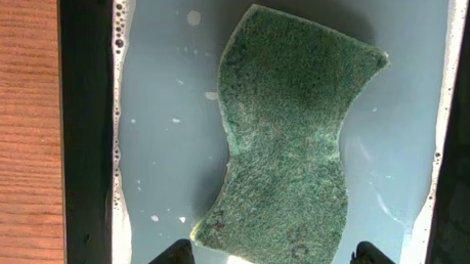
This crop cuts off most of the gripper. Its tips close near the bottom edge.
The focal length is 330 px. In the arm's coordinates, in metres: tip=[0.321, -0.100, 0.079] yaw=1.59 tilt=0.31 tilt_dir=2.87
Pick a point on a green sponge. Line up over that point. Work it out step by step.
Green sponge: at (297, 69)
Spot straight below the gripper: (260, 193)
Error right in the image ≈ 0.016 m
Error up in the image ≈ 0.057 m
Image right, in the arm's axes = (cos(yaw), sin(yaw)) = (cos(1.59), sin(1.59)) = (-0.019, 1.000)
Image up, in the arm's axes = (-sin(yaw), cos(yaw)) = (-1.000, -0.019)
Move = error right * image right + error up * image up = 0.016 * (-0.019, 1.000) + 0.057 * (-1.000, -0.019) = (-0.057, 0.015) m
Goal = tip + move = (0.321, -0.100) + (-0.057, 0.015) = (0.264, -0.085) m
Distance to move = sqrt((-0.057)^2 + 0.015^2) = 0.059 m
Lined up already (within 0.02 m)? 0.059 >= 0.02, so no
